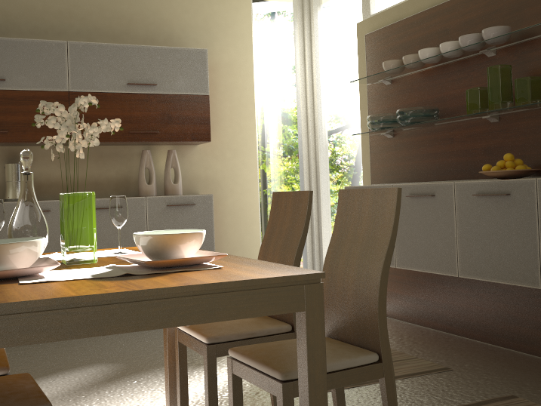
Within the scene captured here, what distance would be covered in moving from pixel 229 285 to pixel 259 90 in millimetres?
4730

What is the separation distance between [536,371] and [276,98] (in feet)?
11.7

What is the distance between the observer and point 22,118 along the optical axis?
16.2 ft

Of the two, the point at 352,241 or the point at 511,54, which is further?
the point at 511,54

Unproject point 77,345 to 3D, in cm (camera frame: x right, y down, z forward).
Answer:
(-135, 99, 467)

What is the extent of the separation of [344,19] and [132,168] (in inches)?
90.3

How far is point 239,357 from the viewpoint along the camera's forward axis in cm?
230

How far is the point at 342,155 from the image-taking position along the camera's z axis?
6083mm

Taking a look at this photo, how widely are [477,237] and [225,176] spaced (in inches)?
107

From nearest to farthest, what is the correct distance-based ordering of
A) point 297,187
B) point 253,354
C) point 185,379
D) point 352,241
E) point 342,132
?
point 253,354
point 352,241
point 185,379
point 342,132
point 297,187

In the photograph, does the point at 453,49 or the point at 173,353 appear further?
the point at 453,49

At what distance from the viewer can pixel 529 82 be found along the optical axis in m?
3.66

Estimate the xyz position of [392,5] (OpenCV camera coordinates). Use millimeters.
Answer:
(966, -1561, 5271)

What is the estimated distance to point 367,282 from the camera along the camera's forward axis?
90.5 inches

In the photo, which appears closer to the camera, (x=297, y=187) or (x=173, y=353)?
(x=173, y=353)

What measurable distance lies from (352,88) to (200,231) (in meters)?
4.04

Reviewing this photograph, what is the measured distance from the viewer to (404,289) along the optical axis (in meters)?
5.09

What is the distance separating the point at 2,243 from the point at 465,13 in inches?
133

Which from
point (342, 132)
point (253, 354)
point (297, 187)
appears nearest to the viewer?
point (253, 354)

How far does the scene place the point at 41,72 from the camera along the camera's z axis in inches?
197

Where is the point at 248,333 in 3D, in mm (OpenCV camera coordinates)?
(-87, 515, 2656)

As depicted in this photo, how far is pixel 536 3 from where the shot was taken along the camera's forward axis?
383cm

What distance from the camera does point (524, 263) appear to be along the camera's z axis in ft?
11.7
